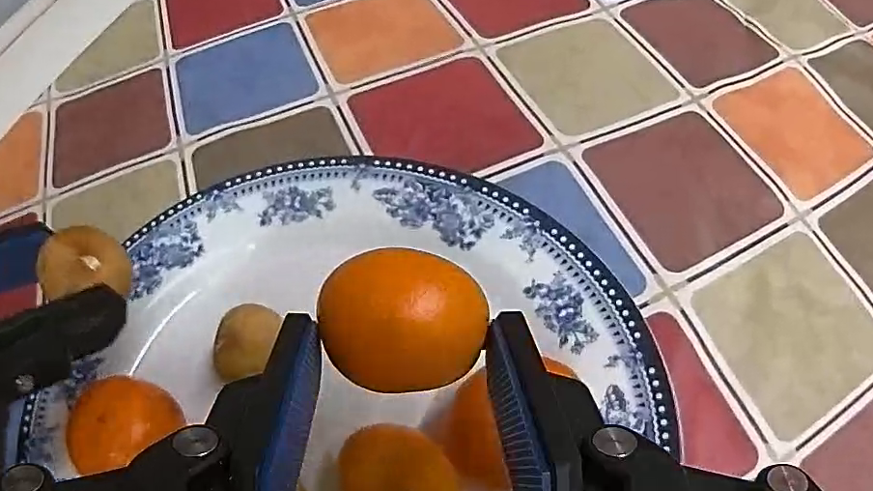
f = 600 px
(1) For my lab report, what is the width of the orange at (402, 317)? Measure in meters.
Solution: 0.033 metres
(2) How far back from the lens is the orange at (402, 317)? Measure in meters.
Solution: 0.106 metres
